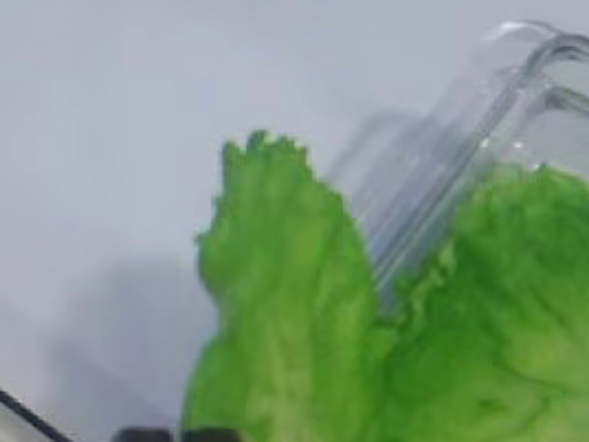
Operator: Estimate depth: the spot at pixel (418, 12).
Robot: 32.1 cm
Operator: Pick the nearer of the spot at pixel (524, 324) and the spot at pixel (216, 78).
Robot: the spot at pixel (524, 324)
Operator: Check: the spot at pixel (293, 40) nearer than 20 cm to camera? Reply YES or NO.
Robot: NO
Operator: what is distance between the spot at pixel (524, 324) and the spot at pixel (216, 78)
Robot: 12.5 cm
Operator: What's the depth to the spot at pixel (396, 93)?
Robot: 31.4 cm
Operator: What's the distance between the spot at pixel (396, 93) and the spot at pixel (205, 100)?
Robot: 5.6 cm
